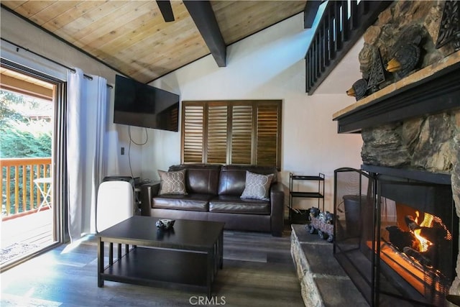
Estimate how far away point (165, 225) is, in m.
1.884
